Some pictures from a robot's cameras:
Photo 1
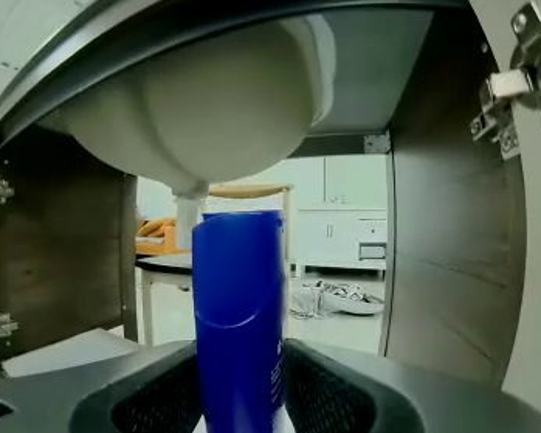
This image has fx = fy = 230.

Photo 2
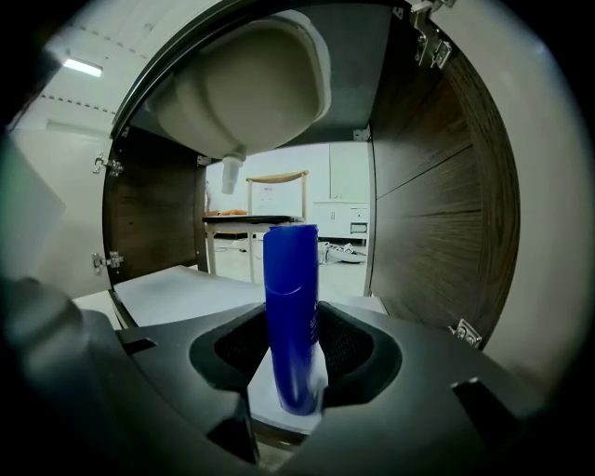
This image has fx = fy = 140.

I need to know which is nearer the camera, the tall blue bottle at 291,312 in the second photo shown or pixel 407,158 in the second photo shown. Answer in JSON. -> {"result": "tall blue bottle at 291,312 in the second photo shown"}
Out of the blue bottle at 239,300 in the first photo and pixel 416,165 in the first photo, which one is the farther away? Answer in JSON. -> {"result": "pixel 416,165 in the first photo"}
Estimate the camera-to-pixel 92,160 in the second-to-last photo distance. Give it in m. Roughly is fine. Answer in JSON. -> {"result_m": 0.52}
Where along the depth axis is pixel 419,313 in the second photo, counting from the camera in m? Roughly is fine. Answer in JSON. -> {"result_m": 0.13}
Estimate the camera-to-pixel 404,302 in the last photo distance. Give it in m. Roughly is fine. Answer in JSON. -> {"result_m": 0.18}
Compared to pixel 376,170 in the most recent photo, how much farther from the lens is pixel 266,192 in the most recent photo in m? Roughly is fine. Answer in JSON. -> {"result_m": 2.50}
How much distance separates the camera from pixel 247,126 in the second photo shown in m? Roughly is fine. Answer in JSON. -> {"result_m": 0.25}
